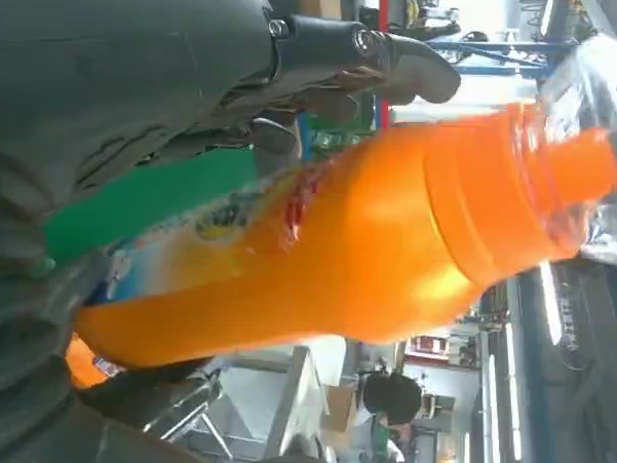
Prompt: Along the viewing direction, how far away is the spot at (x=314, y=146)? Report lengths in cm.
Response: 287.7 centimeters

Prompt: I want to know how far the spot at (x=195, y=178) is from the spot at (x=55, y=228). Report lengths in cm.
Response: 29.3 centimeters

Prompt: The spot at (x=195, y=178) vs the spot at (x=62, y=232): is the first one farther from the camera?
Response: yep

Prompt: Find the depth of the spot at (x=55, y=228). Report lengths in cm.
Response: 50.3 centimeters

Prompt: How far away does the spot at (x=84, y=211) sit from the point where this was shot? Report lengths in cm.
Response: 53.9 centimeters

